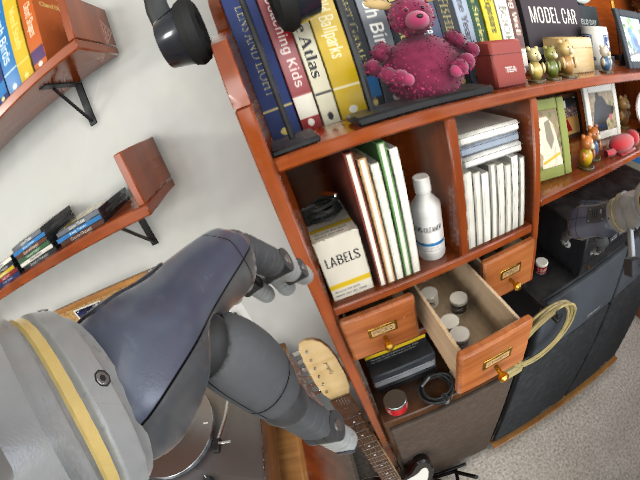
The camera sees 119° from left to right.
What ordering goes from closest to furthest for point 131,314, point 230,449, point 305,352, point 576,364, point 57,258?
1. point 131,314
2. point 57,258
3. point 230,449
4. point 305,352
5. point 576,364

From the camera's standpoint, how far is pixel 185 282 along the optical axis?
3.59 inches

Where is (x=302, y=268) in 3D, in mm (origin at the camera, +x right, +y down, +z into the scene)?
(-12, 19, 203)

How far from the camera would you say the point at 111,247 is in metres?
0.65

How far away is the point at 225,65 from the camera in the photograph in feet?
0.94

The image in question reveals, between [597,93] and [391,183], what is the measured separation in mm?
699

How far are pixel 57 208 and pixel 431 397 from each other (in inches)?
41.14

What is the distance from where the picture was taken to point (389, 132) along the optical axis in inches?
13.64

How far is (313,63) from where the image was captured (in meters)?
0.38

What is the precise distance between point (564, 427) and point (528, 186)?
1264mm

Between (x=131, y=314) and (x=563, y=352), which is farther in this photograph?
(x=563, y=352)

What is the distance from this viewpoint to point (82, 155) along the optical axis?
1.757ft

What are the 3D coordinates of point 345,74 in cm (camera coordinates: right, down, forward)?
(3.6, -23.6, 39.3)

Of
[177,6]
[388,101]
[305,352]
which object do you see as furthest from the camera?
[305,352]

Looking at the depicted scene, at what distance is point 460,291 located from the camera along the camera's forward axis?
1.656 feet

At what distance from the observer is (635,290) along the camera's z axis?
685mm

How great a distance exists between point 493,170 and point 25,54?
32.24 inches

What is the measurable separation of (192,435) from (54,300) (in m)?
0.60

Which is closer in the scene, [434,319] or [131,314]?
[131,314]

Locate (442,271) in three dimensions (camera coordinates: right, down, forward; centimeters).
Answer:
(19.6, 5.0, 46.3)

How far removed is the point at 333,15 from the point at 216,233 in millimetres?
386

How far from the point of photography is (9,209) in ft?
1.75

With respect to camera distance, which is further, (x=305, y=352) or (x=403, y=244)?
(x=305, y=352)
